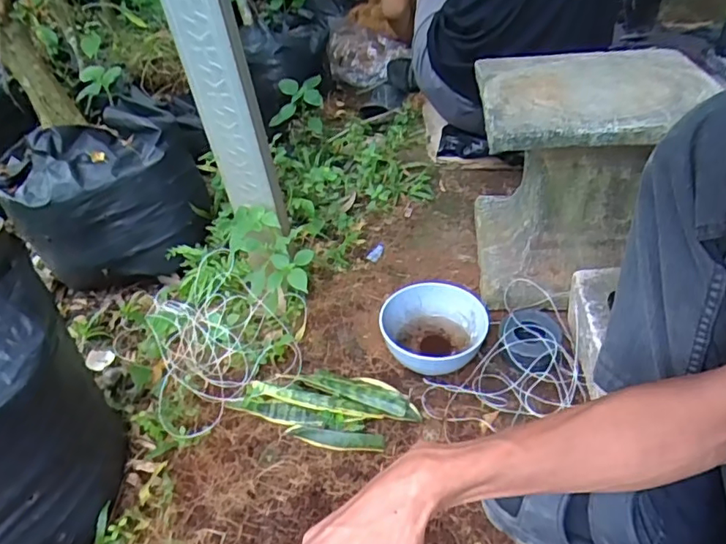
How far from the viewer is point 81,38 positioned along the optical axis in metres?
1.48

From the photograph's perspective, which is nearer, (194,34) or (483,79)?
(194,34)

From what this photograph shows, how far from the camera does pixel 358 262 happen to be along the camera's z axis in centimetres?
100.2

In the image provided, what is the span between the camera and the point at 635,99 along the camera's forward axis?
2.349 feet

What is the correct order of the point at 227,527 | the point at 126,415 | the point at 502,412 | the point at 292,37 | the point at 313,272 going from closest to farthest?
the point at 227,527
the point at 502,412
the point at 126,415
the point at 313,272
the point at 292,37

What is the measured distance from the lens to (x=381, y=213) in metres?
1.11

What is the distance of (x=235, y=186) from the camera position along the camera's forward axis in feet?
2.74

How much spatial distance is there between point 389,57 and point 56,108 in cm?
114.6

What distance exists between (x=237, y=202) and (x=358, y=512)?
607 millimetres

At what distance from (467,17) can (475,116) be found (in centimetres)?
20.7

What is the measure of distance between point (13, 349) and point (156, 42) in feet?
3.52

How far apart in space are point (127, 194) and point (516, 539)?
77.6cm

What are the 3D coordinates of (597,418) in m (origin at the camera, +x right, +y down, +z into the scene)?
(0.161, 0.100, 0.373)

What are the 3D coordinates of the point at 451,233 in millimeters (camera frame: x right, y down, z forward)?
(169, -73, 1047)

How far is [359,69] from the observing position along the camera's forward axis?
1.87 meters

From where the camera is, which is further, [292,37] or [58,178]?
[292,37]

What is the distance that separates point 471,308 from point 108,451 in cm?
51.1

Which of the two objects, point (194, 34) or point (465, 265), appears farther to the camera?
point (465, 265)

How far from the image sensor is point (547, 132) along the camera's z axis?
67.8 centimetres

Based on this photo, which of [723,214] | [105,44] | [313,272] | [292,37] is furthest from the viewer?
[292,37]

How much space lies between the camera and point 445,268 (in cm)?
95.4

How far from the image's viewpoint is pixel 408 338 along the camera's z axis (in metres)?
0.82

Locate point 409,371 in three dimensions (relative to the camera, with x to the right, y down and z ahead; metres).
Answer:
(0.066, 0.140, 0.777)
